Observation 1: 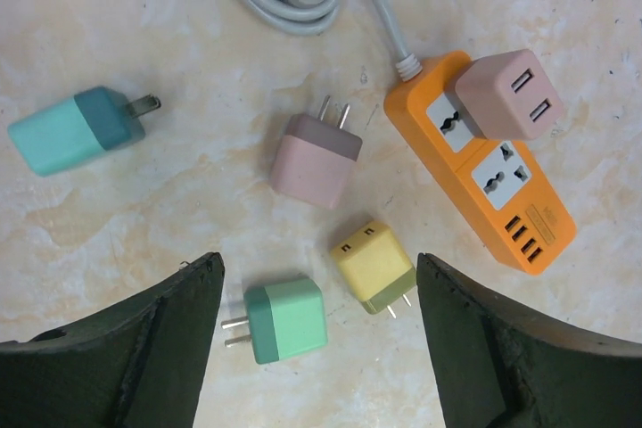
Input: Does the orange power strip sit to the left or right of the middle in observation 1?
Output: right
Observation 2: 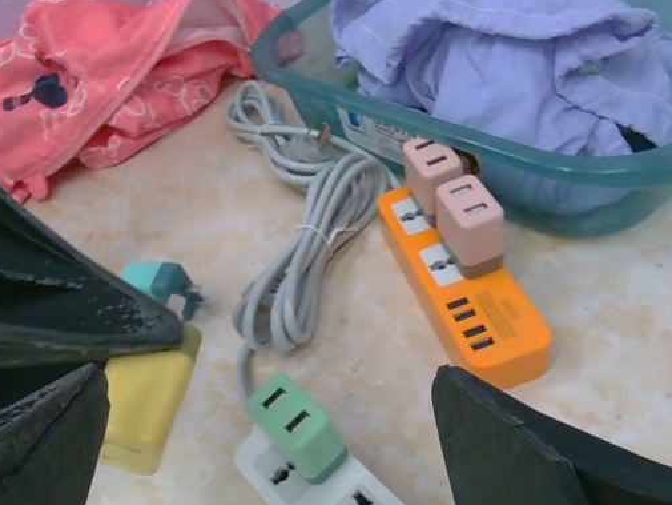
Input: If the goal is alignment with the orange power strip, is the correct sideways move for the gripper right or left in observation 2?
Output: right
